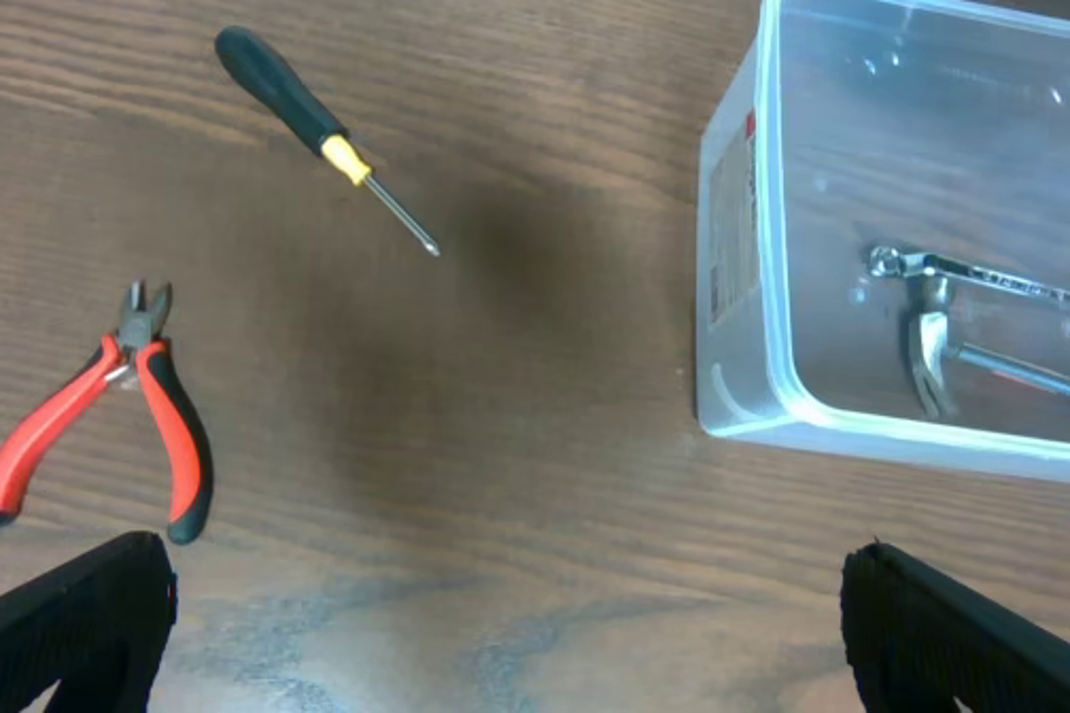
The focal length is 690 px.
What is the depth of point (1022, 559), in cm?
31.3
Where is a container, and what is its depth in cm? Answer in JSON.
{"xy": [952, 128], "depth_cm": 35.2}
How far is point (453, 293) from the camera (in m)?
0.317
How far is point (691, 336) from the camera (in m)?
0.326
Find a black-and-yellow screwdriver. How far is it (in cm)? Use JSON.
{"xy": [257, 66], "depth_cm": 33.0}
